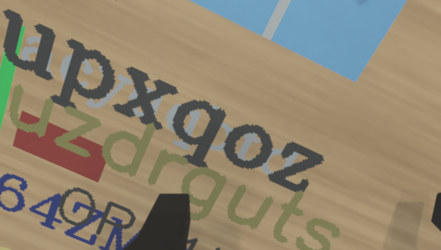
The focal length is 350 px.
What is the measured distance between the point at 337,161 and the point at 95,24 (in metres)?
0.097

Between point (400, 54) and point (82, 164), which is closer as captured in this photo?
point (400, 54)

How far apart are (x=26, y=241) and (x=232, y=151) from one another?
99mm

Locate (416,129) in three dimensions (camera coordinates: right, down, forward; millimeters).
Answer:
(68, 2, 122)

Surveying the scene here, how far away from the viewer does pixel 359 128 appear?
0.123 m

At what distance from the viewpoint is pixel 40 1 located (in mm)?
115

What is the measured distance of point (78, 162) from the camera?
0.135m

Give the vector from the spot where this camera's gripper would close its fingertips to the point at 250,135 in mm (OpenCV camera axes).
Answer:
(-18, -23, 15)

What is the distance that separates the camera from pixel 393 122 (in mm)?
122

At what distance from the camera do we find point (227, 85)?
121mm

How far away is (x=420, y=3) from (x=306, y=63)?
3.8 cm

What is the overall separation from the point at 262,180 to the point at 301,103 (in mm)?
33

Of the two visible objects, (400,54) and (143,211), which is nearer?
(400,54)

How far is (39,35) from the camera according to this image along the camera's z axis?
4.69 inches

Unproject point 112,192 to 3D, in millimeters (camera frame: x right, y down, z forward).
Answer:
(-43, 27, 139)

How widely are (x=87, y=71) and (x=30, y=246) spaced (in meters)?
0.085

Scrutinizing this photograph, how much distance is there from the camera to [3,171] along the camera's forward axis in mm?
139

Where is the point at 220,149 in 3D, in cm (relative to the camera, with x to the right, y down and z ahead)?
(0.0, 0.9, 12.9)

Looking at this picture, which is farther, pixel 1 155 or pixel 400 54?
pixel 1 155

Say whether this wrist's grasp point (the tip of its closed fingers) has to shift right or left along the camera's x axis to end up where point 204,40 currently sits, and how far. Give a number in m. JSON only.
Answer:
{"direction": "left", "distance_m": 0.034}

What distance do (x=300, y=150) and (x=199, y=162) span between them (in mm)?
38

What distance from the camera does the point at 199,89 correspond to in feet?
0.400

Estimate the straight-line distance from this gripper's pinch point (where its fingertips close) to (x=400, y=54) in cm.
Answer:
5.7

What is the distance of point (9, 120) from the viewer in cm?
13.1
